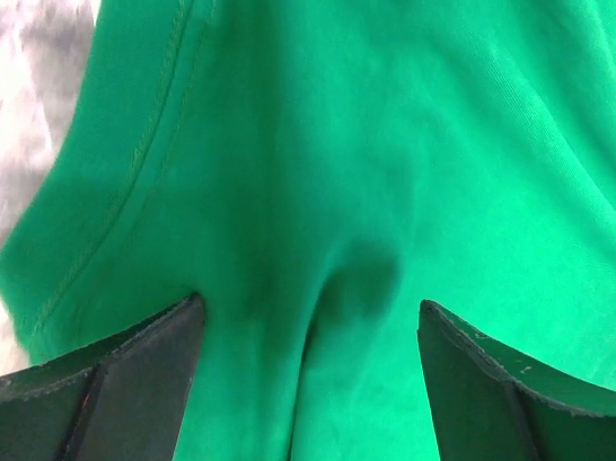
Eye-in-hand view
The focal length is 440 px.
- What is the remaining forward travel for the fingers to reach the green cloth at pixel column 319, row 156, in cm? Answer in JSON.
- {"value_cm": 3.5}
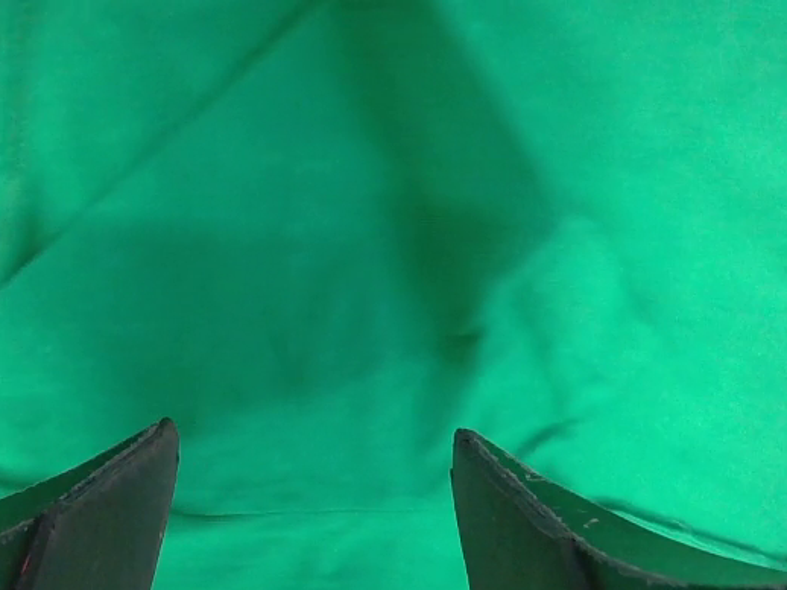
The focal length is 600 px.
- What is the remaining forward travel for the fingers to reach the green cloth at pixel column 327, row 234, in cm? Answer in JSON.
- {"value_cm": 4.7}
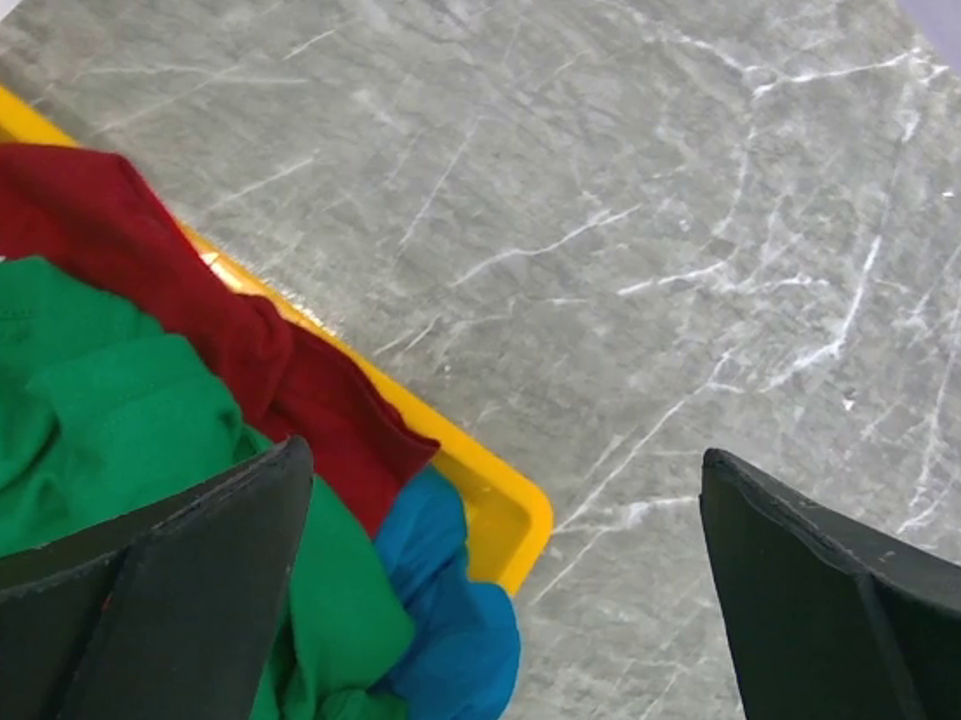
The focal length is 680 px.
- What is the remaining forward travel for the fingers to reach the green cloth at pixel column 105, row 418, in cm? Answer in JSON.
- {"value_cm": 3.2}
